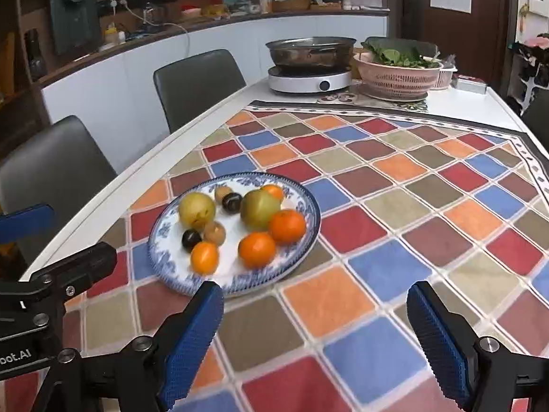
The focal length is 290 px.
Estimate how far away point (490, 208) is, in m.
0.364
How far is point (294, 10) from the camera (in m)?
1.699
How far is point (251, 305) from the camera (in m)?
0.265
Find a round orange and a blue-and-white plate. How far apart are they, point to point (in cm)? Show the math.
Round orange: at (288, 223), depth ≈ 30.4 cm
Blue-and-white plate: at (170, 261), depth ≈ 29.7 cm
Offset in the image plane ≈ 14.4 cm
Depth offset = 30.4 - 29.7 = 0.7 cm
Total distance = √(offset in the image plane² + depth offset²) = √(14.4² + 0.7²) = 14.4 cm
